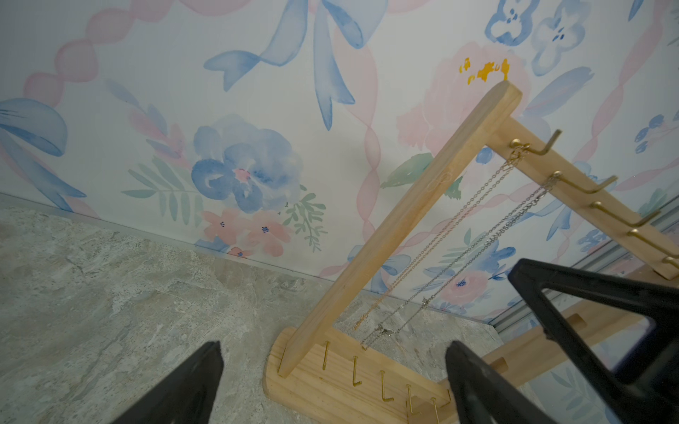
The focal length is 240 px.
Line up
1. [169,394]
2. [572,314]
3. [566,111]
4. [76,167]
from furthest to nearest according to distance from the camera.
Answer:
1. [566,111]
2. [76,167]
3. [572,314]
4. [169,394]

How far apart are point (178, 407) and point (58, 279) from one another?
332 millimetres

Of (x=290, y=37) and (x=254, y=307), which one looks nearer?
(x=290, y=37)

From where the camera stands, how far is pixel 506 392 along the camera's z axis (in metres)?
0.066

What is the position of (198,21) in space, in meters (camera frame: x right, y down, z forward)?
(-0.137, -0.183, 0.239)

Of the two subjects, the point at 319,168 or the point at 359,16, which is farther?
the point at 319,168

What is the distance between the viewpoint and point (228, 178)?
0.343m

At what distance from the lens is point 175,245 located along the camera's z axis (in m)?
0.365

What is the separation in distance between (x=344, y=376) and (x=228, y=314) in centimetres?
18.6

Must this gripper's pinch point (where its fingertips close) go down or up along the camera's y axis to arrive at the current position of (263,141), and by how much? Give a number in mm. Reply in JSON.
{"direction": "up", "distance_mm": 144}

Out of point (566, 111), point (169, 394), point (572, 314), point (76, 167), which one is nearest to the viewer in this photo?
point (169, 394)

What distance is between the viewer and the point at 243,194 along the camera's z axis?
0.361m

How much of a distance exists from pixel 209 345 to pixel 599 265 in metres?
0.833

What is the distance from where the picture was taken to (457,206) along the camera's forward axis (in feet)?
1.441

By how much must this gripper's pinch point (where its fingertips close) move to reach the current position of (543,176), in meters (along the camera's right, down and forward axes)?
(0.152, -0.077, 0.077)

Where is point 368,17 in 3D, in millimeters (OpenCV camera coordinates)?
(37, -201, 256)

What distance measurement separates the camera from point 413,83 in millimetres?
304

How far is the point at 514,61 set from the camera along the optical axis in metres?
0.305

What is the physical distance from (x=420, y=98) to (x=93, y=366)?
0.462 m

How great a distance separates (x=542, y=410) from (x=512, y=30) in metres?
0.770

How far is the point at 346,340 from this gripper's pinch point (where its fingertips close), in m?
0.216

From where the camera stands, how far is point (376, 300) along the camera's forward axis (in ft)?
1.675

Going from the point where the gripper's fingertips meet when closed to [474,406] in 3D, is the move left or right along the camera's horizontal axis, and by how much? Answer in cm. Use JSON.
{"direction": "right", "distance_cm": 4.6}

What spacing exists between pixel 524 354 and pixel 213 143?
435mm

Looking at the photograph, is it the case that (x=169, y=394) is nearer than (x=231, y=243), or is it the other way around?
(x=169, y=394)

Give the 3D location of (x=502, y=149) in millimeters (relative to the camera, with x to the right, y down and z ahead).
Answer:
(120, -44, 170)

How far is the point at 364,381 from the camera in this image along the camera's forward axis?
35.5 cm
